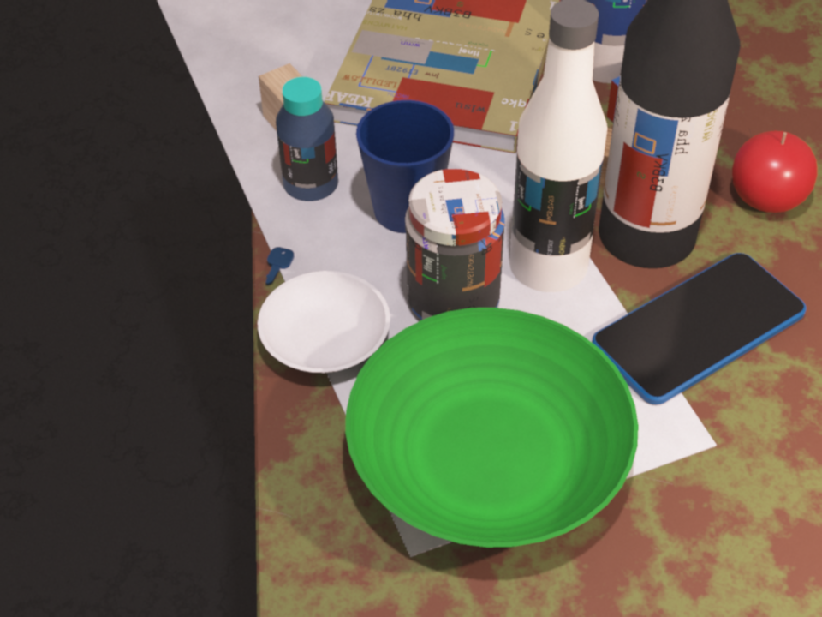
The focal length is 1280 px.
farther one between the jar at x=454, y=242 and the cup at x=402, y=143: cup
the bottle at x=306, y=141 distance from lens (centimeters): 97.8
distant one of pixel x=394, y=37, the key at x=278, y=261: pixel x=394, y=37
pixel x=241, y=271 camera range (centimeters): 193.9
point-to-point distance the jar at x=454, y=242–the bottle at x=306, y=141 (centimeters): 17.8
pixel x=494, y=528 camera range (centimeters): 81.6
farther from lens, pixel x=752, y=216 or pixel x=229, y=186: pixel x=229, y=186
